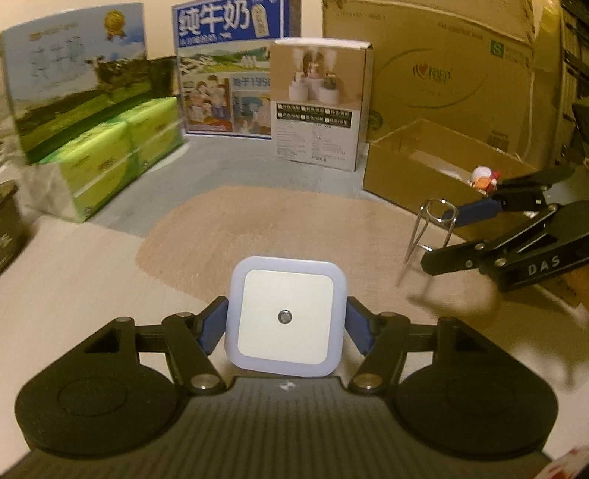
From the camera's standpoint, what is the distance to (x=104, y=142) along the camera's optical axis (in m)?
0.289

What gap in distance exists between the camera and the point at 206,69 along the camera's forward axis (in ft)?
1.357

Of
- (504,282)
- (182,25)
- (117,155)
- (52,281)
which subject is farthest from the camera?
(182,25)

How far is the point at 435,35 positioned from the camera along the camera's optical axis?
318mm

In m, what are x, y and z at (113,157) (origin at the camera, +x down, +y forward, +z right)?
(-0.111, 0.311, -0.248)

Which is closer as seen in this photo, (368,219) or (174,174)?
(368,219)

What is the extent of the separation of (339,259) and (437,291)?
0.098m

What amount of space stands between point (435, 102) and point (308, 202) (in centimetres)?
30.7

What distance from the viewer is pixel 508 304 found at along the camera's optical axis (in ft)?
0.681

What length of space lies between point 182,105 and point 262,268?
18.85 inches

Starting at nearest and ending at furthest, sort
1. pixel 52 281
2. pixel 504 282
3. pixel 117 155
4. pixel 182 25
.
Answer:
pixel 504 282 → pixel 52 281 → pixel 117 155 → pixel 182 25

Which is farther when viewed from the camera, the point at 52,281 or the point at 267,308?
the point at 52,281

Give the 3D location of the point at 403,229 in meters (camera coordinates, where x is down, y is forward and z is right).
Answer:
(-0.011, 0.290, 0.120)

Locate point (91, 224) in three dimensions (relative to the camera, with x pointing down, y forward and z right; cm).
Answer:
(-1.9, 28.8, -26.1)

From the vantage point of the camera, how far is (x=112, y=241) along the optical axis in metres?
0.265

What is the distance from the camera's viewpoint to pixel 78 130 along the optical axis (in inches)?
11.30

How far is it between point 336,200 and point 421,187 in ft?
0.336

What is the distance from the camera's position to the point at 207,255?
0.255 metres

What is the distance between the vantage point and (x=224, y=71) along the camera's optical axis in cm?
41.1

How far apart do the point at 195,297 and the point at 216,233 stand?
0.083m

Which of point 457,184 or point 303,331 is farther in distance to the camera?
point 457,184

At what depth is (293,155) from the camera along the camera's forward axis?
405 mm

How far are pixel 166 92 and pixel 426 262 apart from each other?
1.821ft
